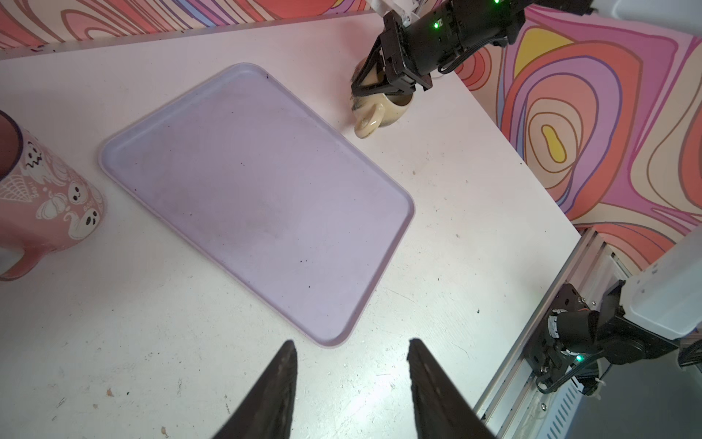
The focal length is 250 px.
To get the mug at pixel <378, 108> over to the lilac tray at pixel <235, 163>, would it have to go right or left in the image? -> left
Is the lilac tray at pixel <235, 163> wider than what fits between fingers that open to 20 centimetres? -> yep
